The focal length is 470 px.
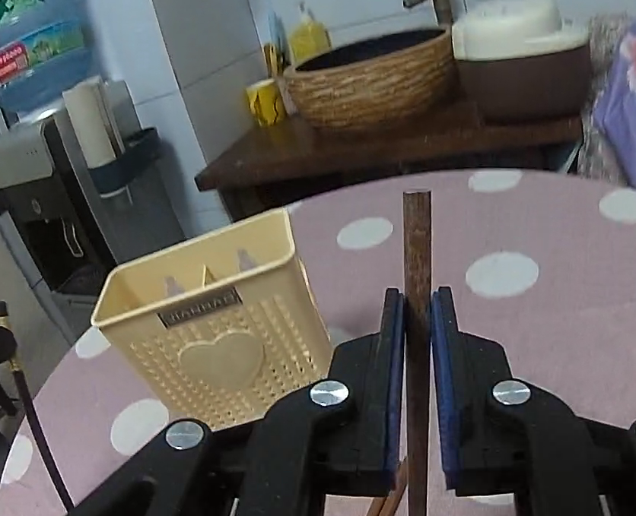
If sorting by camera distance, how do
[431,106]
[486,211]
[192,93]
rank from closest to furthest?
[486,211] → [431,106] → [192,93]

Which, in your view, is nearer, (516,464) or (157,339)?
(516,464)

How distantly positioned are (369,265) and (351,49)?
744 millimetres

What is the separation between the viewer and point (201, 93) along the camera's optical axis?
103.6 centimetres

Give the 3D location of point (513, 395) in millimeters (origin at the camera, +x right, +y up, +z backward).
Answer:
(34, -26, -77)

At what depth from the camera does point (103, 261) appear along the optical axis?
0.977m

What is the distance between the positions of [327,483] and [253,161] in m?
0.934

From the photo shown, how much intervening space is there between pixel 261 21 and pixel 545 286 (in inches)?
44.79

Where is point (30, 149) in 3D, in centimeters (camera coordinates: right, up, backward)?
(-61.8, 19.2, -83.1)

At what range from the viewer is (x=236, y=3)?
44.73 inches

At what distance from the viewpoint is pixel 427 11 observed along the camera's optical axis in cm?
104.1

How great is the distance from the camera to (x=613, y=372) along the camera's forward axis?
0.284 meters

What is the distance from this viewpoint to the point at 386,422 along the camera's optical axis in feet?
0.258

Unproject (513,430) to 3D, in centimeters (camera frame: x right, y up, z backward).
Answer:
(3.2, -3.1, -7.3)

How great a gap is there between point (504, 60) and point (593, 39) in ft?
1.104

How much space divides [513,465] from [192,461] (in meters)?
0.051

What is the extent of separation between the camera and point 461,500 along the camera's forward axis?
0.851 feet

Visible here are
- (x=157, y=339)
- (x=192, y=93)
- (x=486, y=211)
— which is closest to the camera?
(x=157, y=339)

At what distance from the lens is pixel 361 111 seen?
2.715 feet

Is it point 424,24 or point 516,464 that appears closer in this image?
point 516,464

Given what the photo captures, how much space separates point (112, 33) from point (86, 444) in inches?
35.72

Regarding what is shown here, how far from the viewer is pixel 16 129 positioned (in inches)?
34.90
